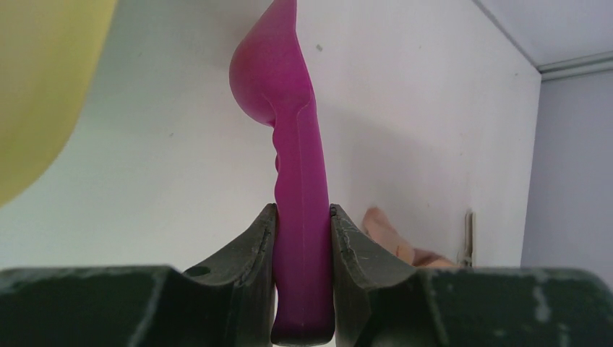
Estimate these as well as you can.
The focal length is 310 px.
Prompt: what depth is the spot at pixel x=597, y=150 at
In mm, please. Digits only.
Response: 572

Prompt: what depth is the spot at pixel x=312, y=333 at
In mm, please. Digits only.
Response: 102

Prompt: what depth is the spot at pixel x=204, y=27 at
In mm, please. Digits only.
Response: 219

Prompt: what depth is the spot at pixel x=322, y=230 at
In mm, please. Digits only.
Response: 121

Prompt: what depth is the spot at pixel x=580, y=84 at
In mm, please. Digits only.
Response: 606

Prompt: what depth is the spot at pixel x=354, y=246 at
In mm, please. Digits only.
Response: 93

